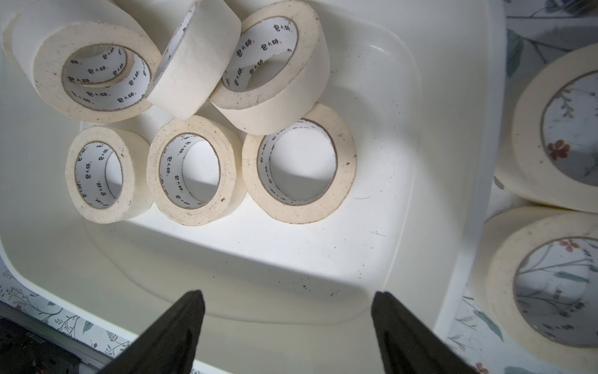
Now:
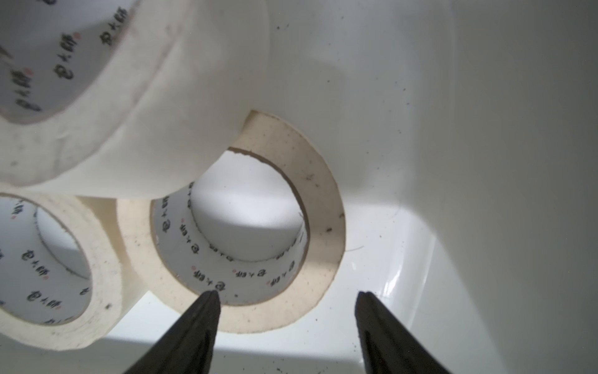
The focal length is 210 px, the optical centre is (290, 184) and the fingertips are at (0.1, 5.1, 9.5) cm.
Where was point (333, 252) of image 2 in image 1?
[348, 177]
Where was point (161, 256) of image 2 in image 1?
[258, 172]
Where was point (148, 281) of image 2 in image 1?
[248, 185]
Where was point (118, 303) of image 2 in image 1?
[228, 198]
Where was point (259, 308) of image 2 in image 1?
[304, 207]
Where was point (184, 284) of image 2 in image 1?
[266, 189]
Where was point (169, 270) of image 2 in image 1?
[260, 181]
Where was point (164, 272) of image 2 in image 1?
[258, 181]
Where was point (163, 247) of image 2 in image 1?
[259, 169]
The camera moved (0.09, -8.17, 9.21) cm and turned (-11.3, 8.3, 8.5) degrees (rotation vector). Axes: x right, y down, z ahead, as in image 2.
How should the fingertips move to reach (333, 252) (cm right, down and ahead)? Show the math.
Same point in image 1: (348, 177)
Lens distortion: small
With the camera's turn undone = (348, 177) rotated by (11.3, -8.3, -8.5) degrees = (313, 129)
Shift in y = 129 - 252 = -123 px
Pixels from centre = 129 - 184 = -55 px
Depth = (focal length * move down - pixels from centre * move ahead) / shift = (210 * (-8.17) - (-55) * 9.21) / (-123) = (-1715.7 - (-506.55)) / (-123) = -1209.15 / (-123) = 9.8 cm
Right of the camera: about 2.0 cm
Down from the camera: about 3.0 cm
From the fingertips = (right, down, depth) - fingertips = (2.0, 3.0, 9.8) - (0.1, 5.1, 9.5) = (1.9, -2.1, 0.3) cm
Would the fingertips close on that exact spot? maybe
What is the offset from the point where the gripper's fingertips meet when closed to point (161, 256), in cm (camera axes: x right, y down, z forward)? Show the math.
Same point in image 1: (258, 172)
Lens distortion: small
With the camera's turn undone = (258, 172) rotated by (11.3, -8.3, -8.5) degrees = (220, 136)
Shift in y = 136 - 256 = -120 px
Pixels from centre = 136 - 184 = -48 px
Depth = (focal length * move down - pixels from centre * move ahead) / shift = (210 * (-8.17) - (-48) * 9.21) / (-120) = (-1715.7 - (-442.08)) / (-120) = -1273.62 / (-120) = 10.6 cm
Right of the camera: about -6.5 cm
Down from the camera: about 3.5 cm
From the fingertips = (right, down, depth) - fingertips = (-6.5, 3.5, 10.6) - (0.1, 5.1, 9.5) = (-6.6, -1.6, 1.1) cm
Would the fingertips close on that exact spot? no
